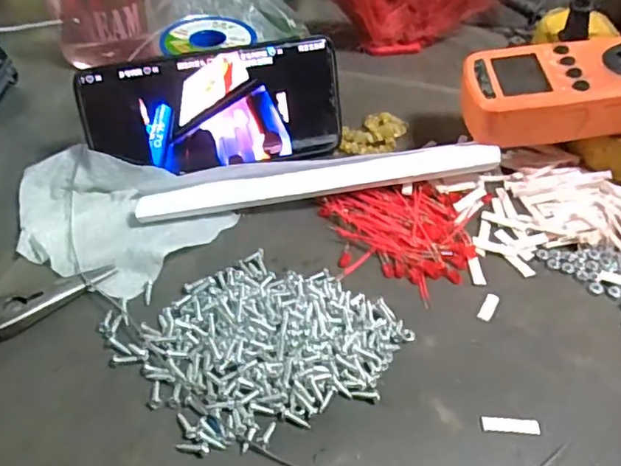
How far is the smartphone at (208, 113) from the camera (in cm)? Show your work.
Opposite edges: (81, 124), (339, 91)
Actual span across the line of sight: about 17.0 cm
Span in pixels = sqrt((339 - 81)^2 + (124 - 91)^2) = 260 px
Focal length: about 560 px
Distance from the camera = focal length * actual span / span in pixels = 560 * 17.0 / 260 = 36.6 cm
